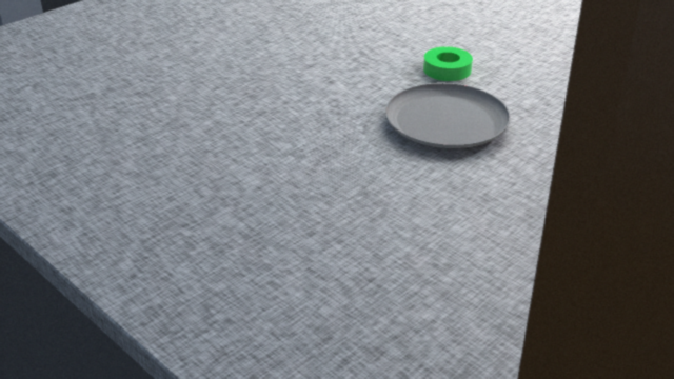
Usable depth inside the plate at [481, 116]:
1.2 cm
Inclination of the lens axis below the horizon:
35 deg
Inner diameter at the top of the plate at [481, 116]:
14.7 cm
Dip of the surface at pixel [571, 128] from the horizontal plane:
90 deg
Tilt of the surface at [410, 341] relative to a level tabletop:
0 deg
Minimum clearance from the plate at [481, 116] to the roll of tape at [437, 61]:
3.4 cm
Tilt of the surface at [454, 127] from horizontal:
0 deg
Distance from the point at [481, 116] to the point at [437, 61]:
12.7 cm
